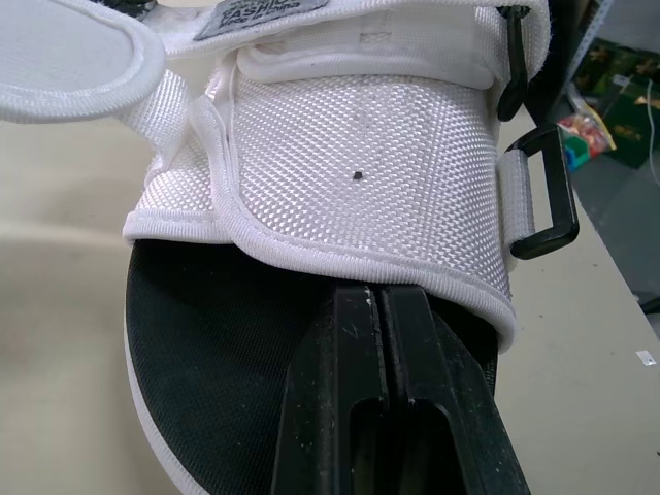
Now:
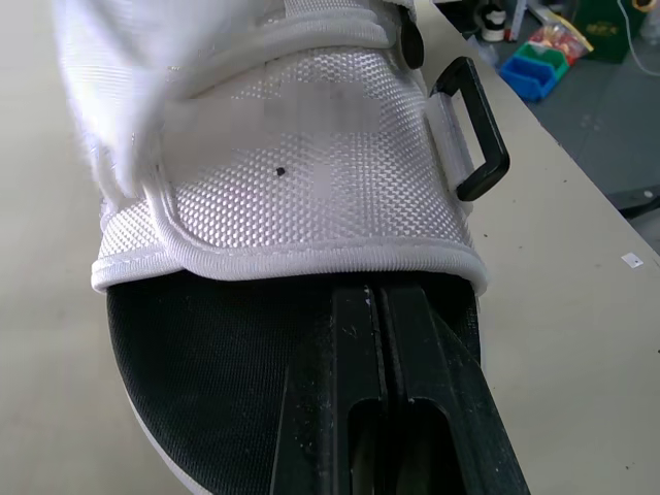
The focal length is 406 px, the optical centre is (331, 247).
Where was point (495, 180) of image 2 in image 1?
[556, 247]
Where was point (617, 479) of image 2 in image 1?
out of view
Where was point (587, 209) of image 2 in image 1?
[610, 298]
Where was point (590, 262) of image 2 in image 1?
[605, 349]
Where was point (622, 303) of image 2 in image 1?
[629, 398]
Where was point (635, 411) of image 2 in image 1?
out of view
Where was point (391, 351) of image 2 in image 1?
on the gripper
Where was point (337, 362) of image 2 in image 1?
on the gripper
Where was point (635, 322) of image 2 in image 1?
[640, 420]
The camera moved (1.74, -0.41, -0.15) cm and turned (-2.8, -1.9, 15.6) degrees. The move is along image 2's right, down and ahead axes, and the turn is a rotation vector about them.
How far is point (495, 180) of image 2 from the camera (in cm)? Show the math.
Match in image 1: (556, 247)
Lens distortion: small
Without the rotation = (556, 247) rotated by (2.8, 1.9, -15.6) degrees = (564, 163)
Parallax in x = 564 − 495 = 69 px
Pixels from centre = 564 − 331 = 233 px
Depth = (focal length × move right − pixels from centre × move ahead) / parallax = (406 × 1.74 − 233 × (-0.15)) / 69 = (706.44 − (-34.95)) / 69 = 741.39 / 69 = 10.7 cm
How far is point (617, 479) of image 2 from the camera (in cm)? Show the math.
Match in image 1: out of view, so can't triangulate
Depth by eye ≈ 11.3 cm
